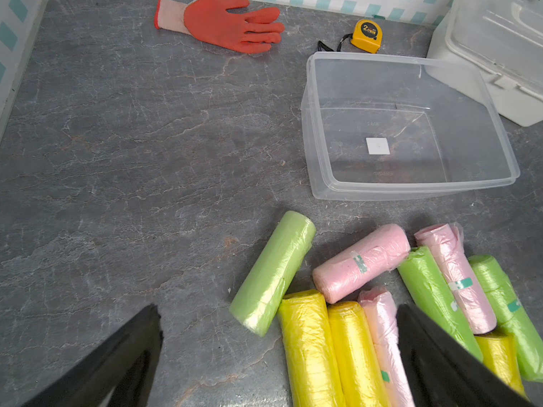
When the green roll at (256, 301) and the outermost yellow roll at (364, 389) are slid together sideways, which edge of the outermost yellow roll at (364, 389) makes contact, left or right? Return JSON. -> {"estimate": "left"}
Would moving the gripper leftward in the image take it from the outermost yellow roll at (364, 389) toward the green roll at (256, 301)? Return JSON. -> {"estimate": "yes"}
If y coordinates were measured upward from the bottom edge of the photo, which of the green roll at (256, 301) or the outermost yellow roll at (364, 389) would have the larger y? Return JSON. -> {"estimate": "the green roll"}
